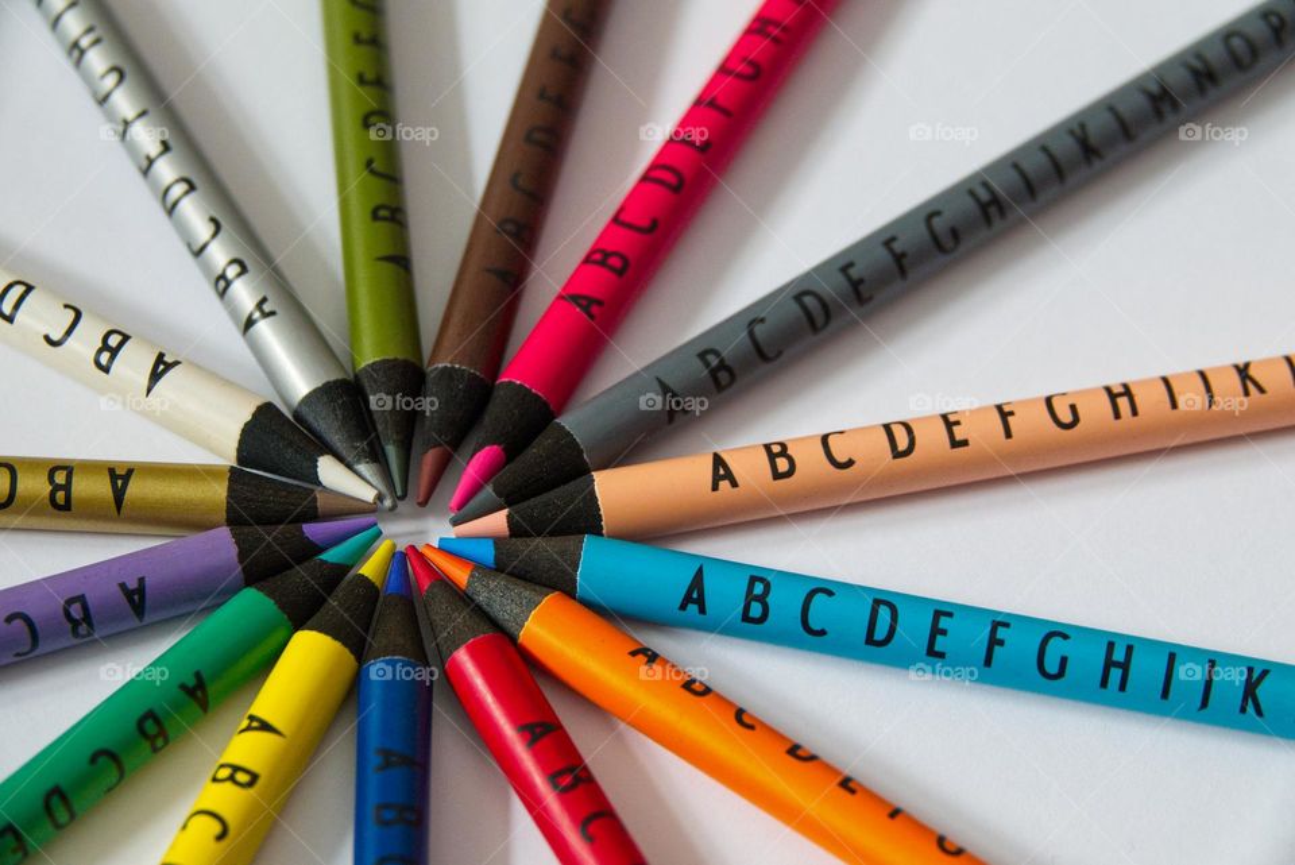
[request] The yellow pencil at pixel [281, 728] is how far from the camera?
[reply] About 19.3 cm.
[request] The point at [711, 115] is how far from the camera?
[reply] About 23.4 cm.
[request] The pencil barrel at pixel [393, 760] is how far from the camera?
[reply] About 19.3 cm.
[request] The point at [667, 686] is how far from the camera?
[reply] About 19.8 cm.
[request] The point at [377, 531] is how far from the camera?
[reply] About 21.5 cm.
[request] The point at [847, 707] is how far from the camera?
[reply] About 20.4 cm.
